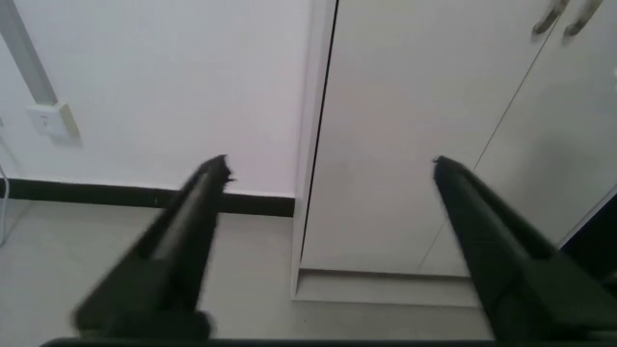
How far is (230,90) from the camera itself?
24.35 inches

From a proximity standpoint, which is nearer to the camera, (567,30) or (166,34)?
(567,30)

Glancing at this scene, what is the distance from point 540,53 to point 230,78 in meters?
0.482

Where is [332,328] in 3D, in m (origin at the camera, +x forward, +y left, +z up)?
(0.649, -0.052, -0.313)

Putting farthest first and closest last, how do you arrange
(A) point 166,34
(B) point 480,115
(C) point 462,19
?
(A) point 166,34
(B) point 480,115
(C) point 462,19

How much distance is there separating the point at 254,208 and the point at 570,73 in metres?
0.647

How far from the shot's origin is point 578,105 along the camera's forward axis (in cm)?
39.0

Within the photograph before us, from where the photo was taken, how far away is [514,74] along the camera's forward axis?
362 millimetres

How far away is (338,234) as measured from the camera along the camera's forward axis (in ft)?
1.747

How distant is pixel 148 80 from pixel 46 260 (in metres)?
0.445

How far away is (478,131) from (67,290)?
790mm

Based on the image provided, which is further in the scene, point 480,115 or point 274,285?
point 274,285

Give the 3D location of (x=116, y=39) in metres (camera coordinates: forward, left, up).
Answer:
(0.563, 0.341, 0.245)

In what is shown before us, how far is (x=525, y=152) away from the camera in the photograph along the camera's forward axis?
0.427 meters

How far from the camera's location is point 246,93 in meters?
0.624

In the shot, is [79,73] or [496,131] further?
[79,73]

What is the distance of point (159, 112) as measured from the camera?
64.4cm

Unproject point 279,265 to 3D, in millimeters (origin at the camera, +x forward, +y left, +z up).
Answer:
(727, 64, -205)

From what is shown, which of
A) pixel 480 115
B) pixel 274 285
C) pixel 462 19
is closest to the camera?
pixel 462 19

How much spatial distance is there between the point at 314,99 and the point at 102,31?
444mm

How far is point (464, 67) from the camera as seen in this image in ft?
1.165

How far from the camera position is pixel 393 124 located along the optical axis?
0.397 metres

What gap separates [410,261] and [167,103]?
1.849ft
